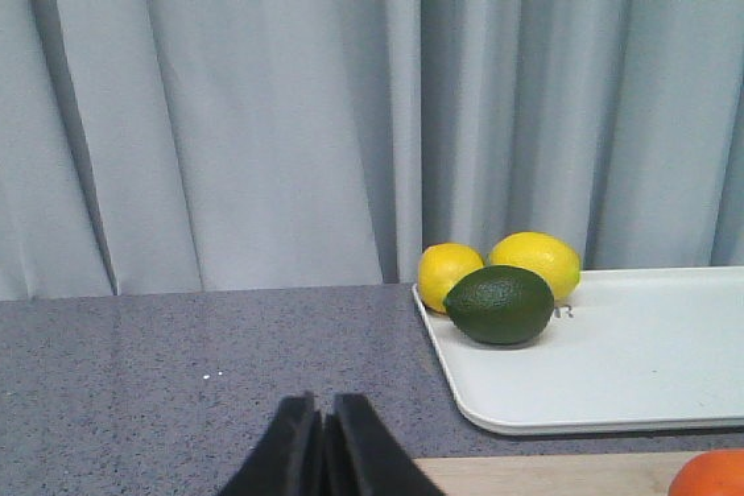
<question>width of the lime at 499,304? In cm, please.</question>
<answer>Probably around 8.5 centimetres.</answer>
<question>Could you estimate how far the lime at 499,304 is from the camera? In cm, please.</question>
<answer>It's about 51.5 centimetres away.</answer>
